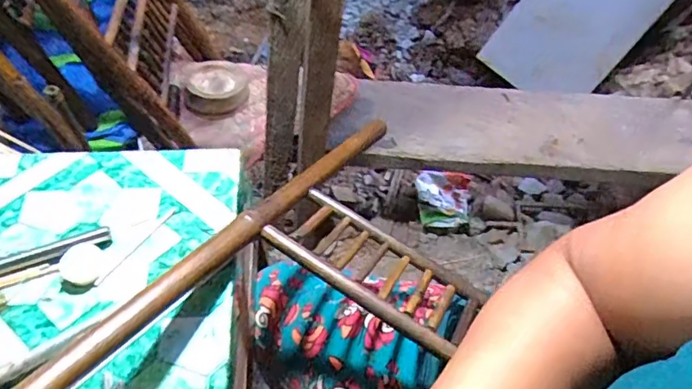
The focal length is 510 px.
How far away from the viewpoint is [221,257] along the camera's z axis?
15.77 inches

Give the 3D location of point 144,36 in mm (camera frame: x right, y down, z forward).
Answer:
(-294, -231, 743)

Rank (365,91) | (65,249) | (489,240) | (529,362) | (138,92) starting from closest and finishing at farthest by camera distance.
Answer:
(529,362)
(65,249)
(138,92)
(365,91)
(489,240)

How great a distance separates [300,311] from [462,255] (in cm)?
62.2

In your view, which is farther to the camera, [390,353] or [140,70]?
[140,70]

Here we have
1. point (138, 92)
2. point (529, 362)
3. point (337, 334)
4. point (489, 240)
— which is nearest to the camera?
point (529, 362)

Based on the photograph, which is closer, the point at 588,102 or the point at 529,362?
the point at 529,362

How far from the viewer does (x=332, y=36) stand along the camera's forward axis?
60.6 centimetres

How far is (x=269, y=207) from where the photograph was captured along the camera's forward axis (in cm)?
44.0

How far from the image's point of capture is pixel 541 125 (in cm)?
90.3

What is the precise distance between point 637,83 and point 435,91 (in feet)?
1.508

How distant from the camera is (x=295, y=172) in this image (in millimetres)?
859

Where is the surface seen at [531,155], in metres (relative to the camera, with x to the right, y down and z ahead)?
(0.314, -0.066, 0.870)

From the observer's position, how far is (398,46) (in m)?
1.222

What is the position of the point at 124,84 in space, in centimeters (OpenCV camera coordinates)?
(-29.8, -14.8, 68.6)

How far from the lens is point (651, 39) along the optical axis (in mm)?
1120

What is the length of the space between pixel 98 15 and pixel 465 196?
0.774 meters

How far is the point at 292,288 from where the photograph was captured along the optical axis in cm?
53.2

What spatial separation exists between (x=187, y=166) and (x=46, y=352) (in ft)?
0.618

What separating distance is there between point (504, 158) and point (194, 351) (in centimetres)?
64.7

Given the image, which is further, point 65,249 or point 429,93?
point 429,93

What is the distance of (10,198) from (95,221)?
3.39 inches

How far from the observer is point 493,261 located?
1024 mm
